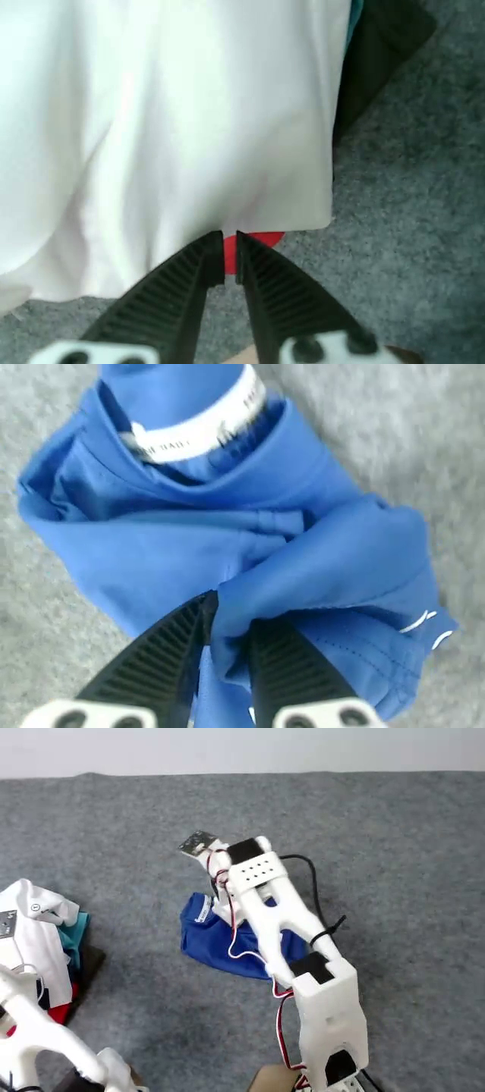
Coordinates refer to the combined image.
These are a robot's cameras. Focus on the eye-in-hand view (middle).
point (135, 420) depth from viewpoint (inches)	4.7
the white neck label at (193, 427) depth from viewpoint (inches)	4.6
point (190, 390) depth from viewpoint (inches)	4.4
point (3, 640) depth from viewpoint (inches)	6.9
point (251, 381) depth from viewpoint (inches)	4.4
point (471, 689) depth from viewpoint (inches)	7.5
